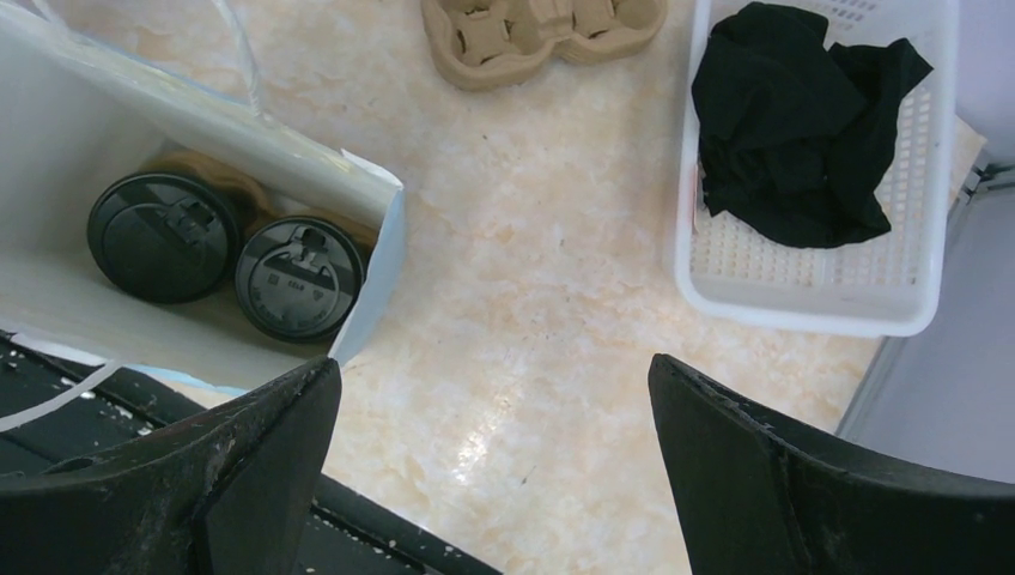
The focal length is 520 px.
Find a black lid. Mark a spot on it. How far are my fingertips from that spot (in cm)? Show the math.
Where the fingertips would meet: at (494, 362), depth ~ 14.9 cm
Black lid: at (163, 227), depth ~ 33.4 cm
Forward = object depth - fingertip depth = 33.4 - 14.9 = 18.5 cm
Right of the fingertips ~ -22.1 cm
Down from the fingertips ~ -6.2 cm
Distance = sqrt(forward**2 + right**2 + down**2) = sqrt(18.5**2 + (-22.1)**2 + (-6.2)**2) = 29.5 cm
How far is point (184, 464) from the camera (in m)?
0.075
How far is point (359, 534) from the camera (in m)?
0.487
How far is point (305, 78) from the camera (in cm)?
47.2
